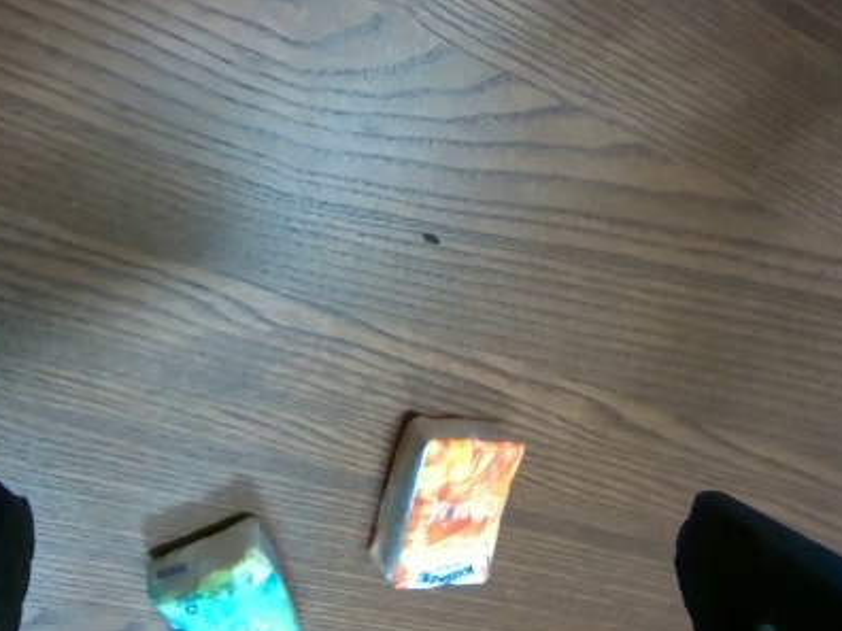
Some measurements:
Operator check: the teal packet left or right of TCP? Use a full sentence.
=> To reach the teal packet, the hand has to go left.
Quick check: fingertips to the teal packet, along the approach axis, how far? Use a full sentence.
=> The approach-axis offset between the TCP and the teal packet is 0.124 meters.
